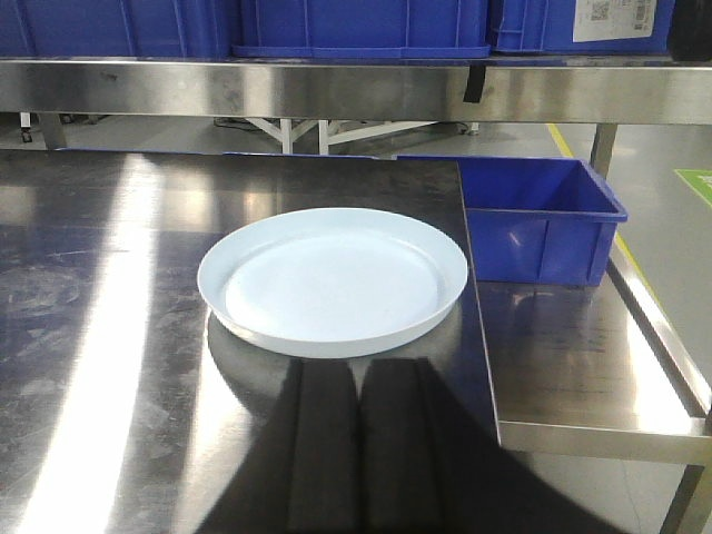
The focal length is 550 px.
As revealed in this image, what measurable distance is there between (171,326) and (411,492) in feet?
1.017

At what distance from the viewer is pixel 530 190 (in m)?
1.225

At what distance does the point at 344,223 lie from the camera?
1.481ft

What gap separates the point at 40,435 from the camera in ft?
0.920

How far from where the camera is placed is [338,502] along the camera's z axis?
0.073 meters

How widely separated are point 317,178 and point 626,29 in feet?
1.471

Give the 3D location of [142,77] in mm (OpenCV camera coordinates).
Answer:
(-236, -191, 613)

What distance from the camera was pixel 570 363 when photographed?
926 mm

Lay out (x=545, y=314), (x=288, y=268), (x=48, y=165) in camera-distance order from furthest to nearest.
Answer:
1. (x=545, y=314)
2. (x=48, y=165)
3. (x=288, y=268)

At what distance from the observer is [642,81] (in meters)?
0.548

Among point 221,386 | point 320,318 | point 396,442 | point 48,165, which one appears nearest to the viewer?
point 396,442

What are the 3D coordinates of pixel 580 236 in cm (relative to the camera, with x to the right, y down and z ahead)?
(41.7, -2.3, 102.4)

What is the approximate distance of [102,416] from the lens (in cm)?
29.1

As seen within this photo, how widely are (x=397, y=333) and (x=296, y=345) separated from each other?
59mm

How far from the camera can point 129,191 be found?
22.05 inches

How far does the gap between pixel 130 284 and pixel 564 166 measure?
1.023 metres

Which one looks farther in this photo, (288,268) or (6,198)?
(6,198)

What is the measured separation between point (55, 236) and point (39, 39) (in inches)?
14.71

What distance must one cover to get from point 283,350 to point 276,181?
0.959 ft

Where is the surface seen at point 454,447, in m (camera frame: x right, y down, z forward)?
(0.015, 0.030, 0.082)

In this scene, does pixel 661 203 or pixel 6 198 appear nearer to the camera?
pixel 6 198

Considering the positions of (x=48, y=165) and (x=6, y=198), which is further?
(x=48, y=165)

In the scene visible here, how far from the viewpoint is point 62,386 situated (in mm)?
311
